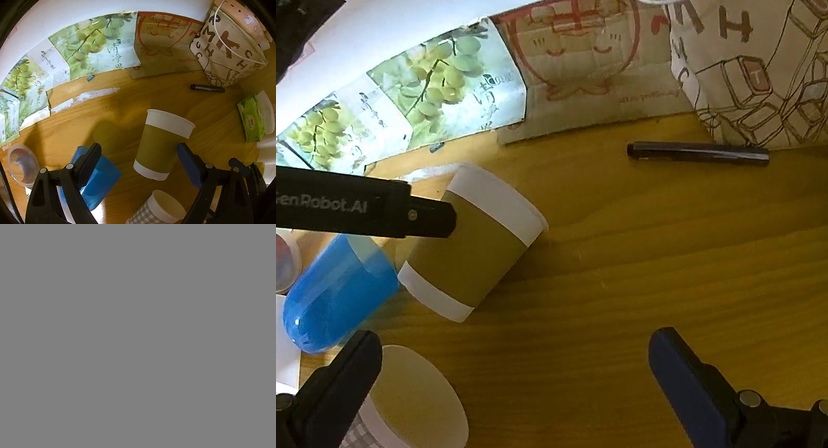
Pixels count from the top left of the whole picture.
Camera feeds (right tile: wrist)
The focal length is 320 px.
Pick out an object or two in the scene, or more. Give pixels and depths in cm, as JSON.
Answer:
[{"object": "blue plastic cup", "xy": [339, 293], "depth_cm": 19.0}, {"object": "grey checked paper cup", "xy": [403, 416], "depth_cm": 12.2}]

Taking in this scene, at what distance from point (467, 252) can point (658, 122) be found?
0.645ft

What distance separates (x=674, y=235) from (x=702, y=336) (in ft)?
0.22

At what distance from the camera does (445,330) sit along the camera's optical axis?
0.21 m

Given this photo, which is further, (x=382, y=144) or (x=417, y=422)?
(x=382, y=144)

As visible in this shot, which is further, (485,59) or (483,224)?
(485,59)

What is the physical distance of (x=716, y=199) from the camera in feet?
0.68

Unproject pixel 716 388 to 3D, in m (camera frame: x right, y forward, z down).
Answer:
(0.047, 0.072, 0.044)

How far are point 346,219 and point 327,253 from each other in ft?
0.47

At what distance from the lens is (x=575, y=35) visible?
28.2 centimetres

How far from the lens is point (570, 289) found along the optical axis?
0.657 ft

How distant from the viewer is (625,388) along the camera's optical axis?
0.16 metres

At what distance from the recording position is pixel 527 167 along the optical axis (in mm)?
274

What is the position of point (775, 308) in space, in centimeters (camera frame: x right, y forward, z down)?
(13.5, 15.3, 4.8)

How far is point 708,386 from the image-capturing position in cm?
7.3

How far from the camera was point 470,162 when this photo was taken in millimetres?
302

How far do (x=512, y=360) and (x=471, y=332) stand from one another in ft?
0.12

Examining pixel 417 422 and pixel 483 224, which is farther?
pixel 483 224
